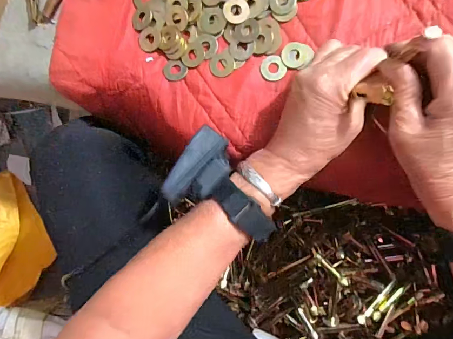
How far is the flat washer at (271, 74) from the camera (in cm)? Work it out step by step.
Edges: (259, 68), (287, 68)
Real span ≈ 2.6 cm
Apparent span = 287 − 259 = 28 px
Focal length ≈ 340 px
Depth = focal length × real span / apparent span = 340 × 2.6 / 28 = 31.6 cm
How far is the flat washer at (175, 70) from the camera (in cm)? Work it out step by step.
Edges: (162, 70), (188, 70)
Real span ≈ 2.5 cm
Apparent span = 188 − 162 = 26 px
Depth = focal length × real span / apparent span = 340 × 2.5 / 26 = 32.7 cm
